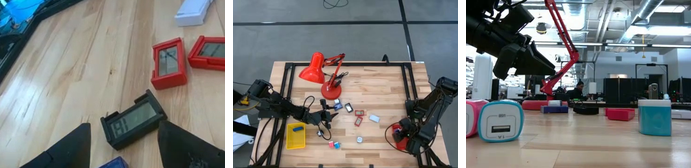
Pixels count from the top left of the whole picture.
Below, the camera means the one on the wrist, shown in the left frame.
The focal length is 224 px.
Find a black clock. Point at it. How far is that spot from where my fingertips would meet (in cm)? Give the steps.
Where the fingertips would meet: pixel (126, 129), depth ≈ 11.0 cm
Black clock: pixel (133, 119), depth ≈ 22.2 cm
Forward = object depth - fingertip depth = 22.2 - 11.0 = 11.2 cm
Right of the fingertips ≈ 1.7 cm
Down from the fingertips ≈ 0.9 cm
Distance = √(forward² + right² + down²) = √(11.2² + 1.7² + 0.9²) = 11.4 cm
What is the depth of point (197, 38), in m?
0.27
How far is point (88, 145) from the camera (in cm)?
9.2
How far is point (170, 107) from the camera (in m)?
0.22
